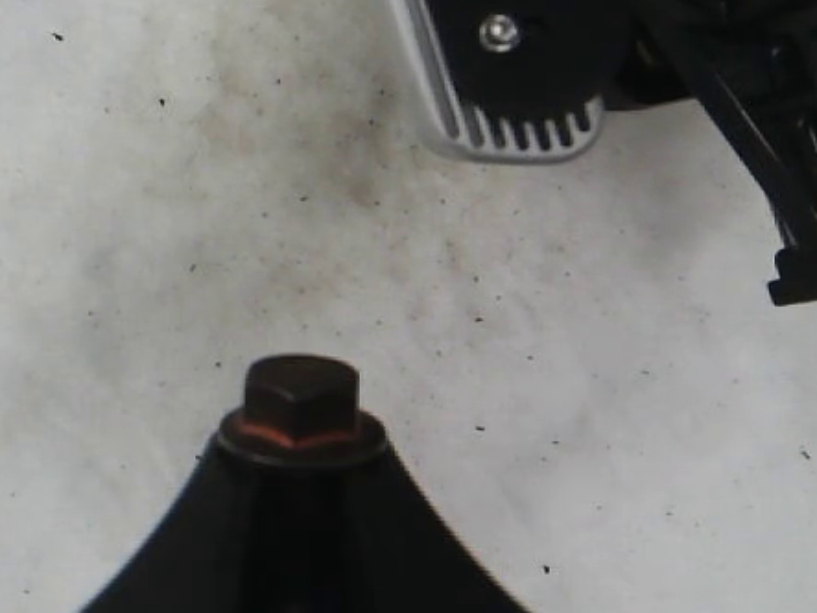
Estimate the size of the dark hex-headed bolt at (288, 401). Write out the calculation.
Actual size ≈ 1.3 cm
Endpoints: (244, 401), (356, 401)
Size in pixels = 356 − 244 = 112 px
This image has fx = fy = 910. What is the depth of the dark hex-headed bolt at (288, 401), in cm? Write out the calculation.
Distance = focal length × actual size / size in pixels = 910 × 1.3 / 112 = 10.6 cm
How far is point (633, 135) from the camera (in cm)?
26.0
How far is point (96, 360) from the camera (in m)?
0.240
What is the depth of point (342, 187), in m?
0.252
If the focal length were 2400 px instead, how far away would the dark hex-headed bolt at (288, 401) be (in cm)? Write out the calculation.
Distance = focal length × actual size / size in pixels = 2400 × 1.3 / 112 = 27.9 cm
